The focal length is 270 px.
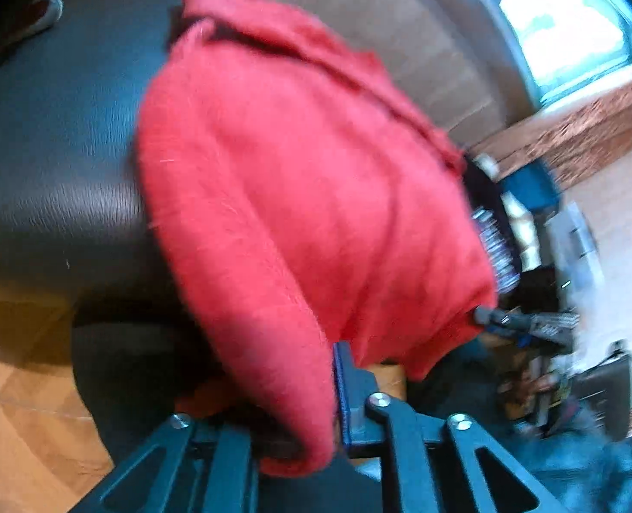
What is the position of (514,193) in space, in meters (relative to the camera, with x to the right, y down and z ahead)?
(0.917, -0.311, 0.937)

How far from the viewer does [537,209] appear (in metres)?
0.871

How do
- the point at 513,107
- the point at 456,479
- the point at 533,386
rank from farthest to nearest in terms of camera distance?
the point at 513,107, the point at 533,386, the point at 456,479

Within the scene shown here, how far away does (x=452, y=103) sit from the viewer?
0.797 meters

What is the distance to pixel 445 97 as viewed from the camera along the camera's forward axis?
778mm

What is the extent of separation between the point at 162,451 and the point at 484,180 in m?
0.696

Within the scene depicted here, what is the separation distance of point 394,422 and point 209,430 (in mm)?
54

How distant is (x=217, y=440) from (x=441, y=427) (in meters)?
0.067

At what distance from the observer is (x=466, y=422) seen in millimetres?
57

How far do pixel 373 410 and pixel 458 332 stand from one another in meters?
0.210

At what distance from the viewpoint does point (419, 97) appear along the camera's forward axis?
790 mm

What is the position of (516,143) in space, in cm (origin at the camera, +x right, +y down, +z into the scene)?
(86.9, -51.2, 81.8)

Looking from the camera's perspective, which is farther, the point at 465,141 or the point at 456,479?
the point at 465,141

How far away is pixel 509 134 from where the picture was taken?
825 millimetres

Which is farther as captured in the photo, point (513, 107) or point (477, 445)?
point (513, 107)

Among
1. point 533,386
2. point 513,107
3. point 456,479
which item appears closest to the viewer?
point 456,479

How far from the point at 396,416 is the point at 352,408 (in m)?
0.015

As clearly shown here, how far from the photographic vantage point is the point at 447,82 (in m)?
0.711

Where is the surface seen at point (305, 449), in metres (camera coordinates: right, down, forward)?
(-0.003, 0.057, 0.062)

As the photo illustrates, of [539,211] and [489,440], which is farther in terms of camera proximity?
[539,211]

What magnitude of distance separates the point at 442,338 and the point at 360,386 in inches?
7.66

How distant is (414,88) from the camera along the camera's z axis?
753 mm

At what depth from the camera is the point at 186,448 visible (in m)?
0.049
